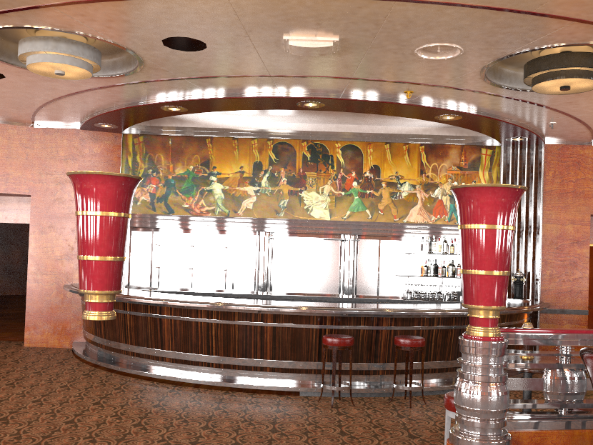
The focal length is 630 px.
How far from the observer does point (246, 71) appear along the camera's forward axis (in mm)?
6918

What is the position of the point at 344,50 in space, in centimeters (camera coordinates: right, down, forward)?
(46, -164, 608)

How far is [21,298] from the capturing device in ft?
64.4

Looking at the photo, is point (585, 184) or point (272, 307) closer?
point (272, 307)

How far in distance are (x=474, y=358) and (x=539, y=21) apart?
3264mm

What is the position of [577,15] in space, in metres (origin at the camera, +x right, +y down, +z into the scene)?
(2.21, -1.63, 5.03)

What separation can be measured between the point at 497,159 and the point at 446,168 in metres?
0.86

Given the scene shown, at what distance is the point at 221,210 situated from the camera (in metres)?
10.5

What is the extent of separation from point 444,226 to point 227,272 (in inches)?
145

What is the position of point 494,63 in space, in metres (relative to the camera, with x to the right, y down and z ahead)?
(1.95, -1.57, 6.28)

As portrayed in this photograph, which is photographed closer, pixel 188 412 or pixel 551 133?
pixel 188 412

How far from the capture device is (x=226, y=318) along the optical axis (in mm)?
7594

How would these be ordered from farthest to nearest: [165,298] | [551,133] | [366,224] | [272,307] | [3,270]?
[3,270], [366,224], [551,133], [165,298], [272,307]

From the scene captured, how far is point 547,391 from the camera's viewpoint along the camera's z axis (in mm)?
3581

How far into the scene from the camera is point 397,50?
19.8 ft

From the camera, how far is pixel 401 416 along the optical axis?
653 cm

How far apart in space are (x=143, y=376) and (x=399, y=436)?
396 centimetres

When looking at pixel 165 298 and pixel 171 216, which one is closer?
pixel 165 298

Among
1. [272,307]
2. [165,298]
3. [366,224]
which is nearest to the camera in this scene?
[272,307]

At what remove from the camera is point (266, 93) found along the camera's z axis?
7761 millimetres

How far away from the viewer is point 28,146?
10315 millimetres

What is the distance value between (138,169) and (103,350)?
10.4 feet

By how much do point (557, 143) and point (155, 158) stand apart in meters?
6.54
